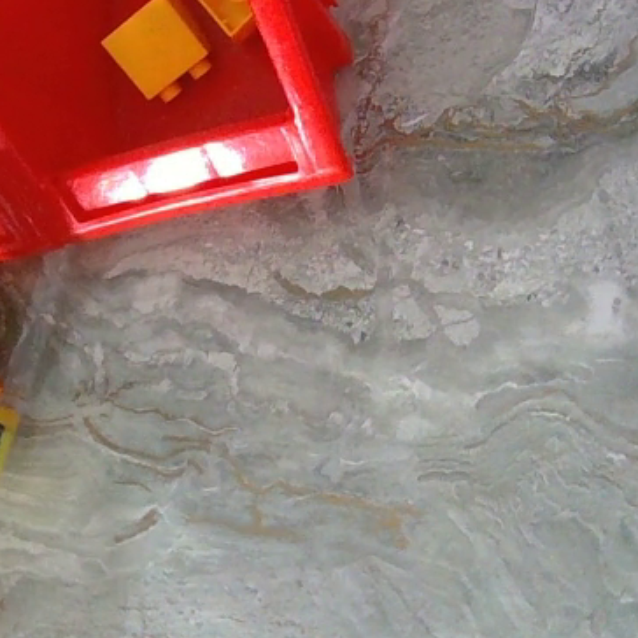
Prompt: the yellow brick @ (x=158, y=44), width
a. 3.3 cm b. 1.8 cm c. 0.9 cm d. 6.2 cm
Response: a. 3.3 cm

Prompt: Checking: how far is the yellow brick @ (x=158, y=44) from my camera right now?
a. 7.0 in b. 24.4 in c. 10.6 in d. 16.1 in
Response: c. 10.6 in

